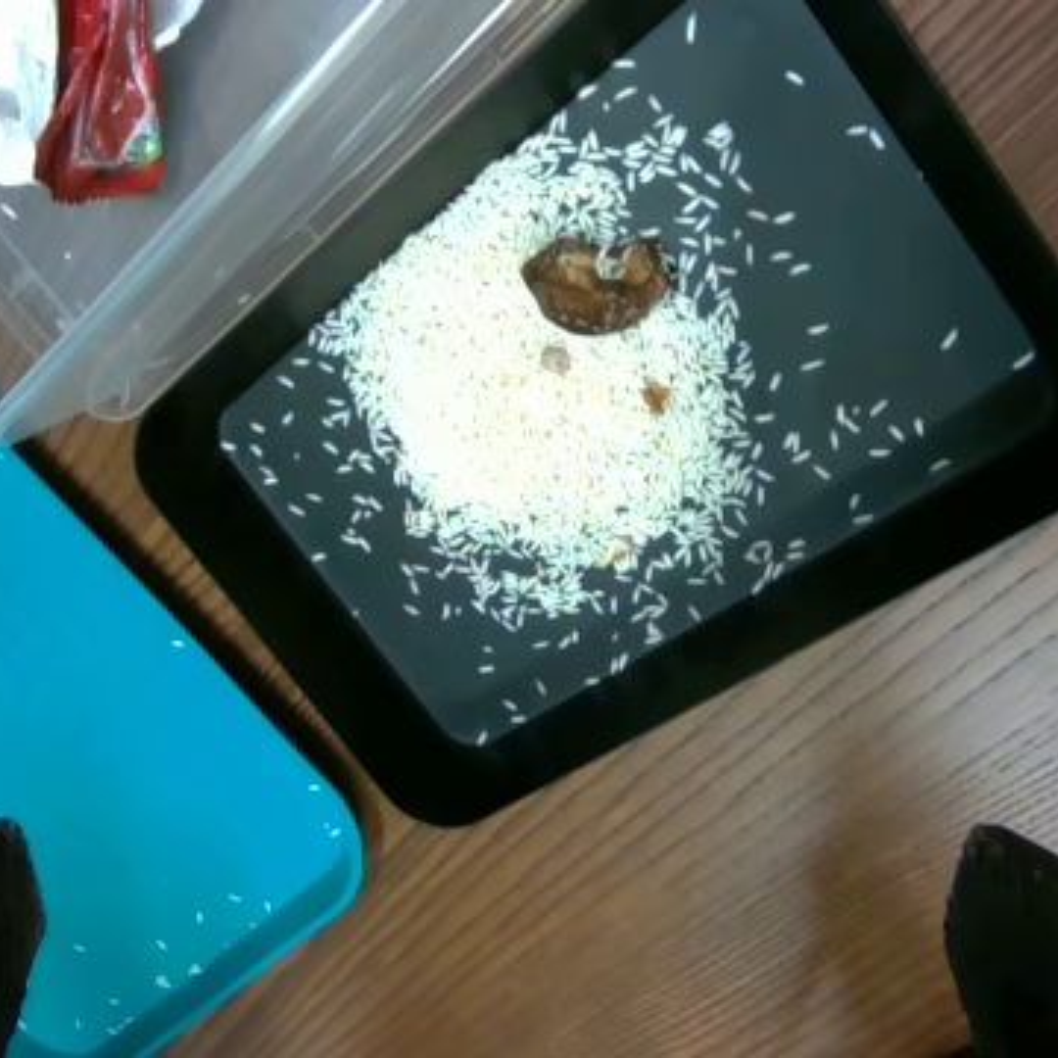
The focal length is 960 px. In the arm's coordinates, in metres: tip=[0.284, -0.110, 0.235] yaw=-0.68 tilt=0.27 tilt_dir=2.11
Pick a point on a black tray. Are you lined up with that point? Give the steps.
Black tray: at (421, 686)
Spot straight below the gripper: (676, 398)
Gap right in the image ~ -0.091 m
Gap up in the image ~ -0.121 m
Image right, in the arm's axes = (cos(yaw), sin(yaw)) = (cos(-0.68), sin(-0.68)) = (0.778, -0.629)
Image up, in the arm's axes = (-sin(yaw), cos(yaw)) = (0.629, 0.778)
Move = gap right * image right + gap up * image up = -0.091 * (0.778, -0.629) + (-0.121) * (0.629, 0.778) = (-0.147, -0.037) m
Target = tip + move = (0.284, -0.110) + (-0.147, -0.037) = (0.137, -0.147) m
Length of the move = sqrt((-0.147)**2 + (-0.037)**2) = 0.152 m
Lined up (within 0.02 m)? 0.152 >= 0.02, so no
